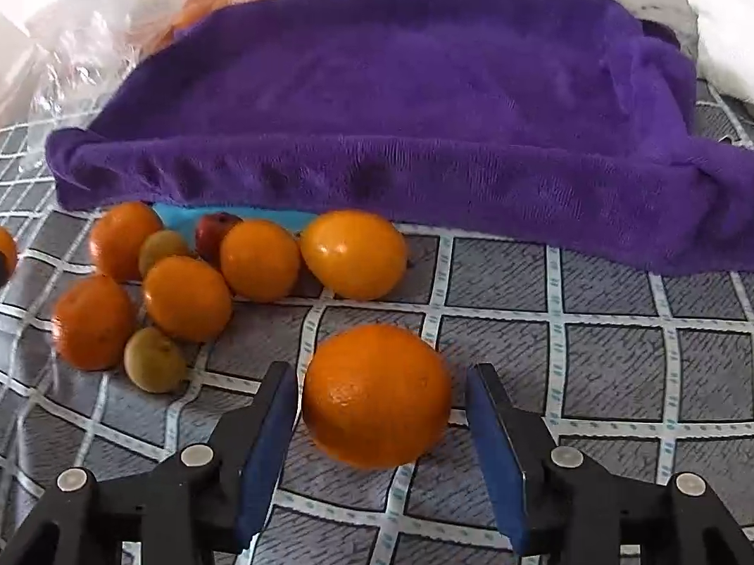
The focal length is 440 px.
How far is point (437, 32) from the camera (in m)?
0.279
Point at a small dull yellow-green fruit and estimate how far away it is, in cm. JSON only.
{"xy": [155, 364], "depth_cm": 13.9}
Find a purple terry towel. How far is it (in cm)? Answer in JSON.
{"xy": [522, 113], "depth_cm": 20.3}
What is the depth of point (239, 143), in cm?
17.8
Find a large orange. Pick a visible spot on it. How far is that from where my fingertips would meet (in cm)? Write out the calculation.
Where the fingertips would meet: at (384, 383), depth ≈ 12.9 cm
Large orange: at (378, 389), depth ≈ 10.1 cm
Forward = object depth - fingertip depth = 10.1 - 12.9 = -2.8 cm
Right of the fingertips ≈ -0.2 cm
Down from the fingertips ≈ -0.7 cm
Straight-line distance = √(forward² + right² + down²) = √((-2.8)² + (-0.2)² + (-0.7)²) = 2.9 cm
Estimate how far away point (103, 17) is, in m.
0.326
